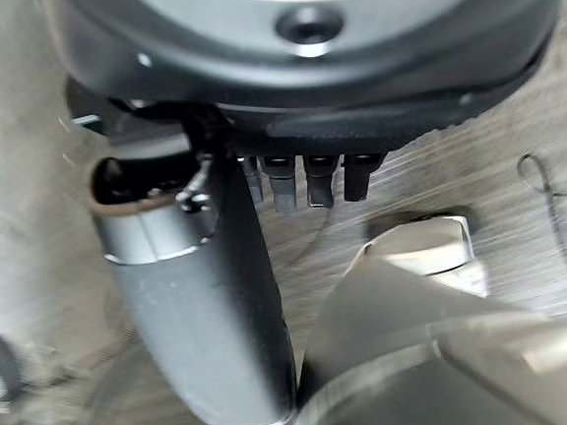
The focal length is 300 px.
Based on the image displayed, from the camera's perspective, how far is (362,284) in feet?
0.62

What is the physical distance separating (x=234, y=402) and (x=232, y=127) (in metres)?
0.08

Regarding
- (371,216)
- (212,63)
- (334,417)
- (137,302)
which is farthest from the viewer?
(371,216)

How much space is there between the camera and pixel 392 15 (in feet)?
0.14

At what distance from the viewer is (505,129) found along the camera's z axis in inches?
20.57

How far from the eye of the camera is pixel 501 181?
0.52 meters

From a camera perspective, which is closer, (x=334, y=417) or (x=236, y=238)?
(x=236, y=238)

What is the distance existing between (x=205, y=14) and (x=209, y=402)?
0.10 metres

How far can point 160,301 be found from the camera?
0.07m

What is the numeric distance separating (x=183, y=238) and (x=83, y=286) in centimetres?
97.7

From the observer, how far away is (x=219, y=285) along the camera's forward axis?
0.07m

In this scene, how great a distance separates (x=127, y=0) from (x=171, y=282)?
0.171ft

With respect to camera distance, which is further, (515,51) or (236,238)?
(236,238)

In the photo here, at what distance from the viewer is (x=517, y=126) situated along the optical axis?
517mm

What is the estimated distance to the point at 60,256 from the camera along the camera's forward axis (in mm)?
871

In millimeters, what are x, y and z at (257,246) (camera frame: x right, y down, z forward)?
(-7, 9, 80)

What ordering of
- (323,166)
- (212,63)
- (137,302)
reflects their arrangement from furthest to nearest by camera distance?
(323,166) > (137,302) > (212,63)

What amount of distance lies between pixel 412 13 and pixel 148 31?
0.04m

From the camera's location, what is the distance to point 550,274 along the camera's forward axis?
1.641ft

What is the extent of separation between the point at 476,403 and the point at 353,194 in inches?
3.92

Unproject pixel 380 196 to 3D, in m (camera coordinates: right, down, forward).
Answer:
(0.189, -0.031, 0.583)

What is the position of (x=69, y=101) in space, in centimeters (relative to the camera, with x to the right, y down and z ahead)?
(-4.4, -2.3, 6.3)

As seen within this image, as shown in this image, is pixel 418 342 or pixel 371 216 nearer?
pixel 418 342
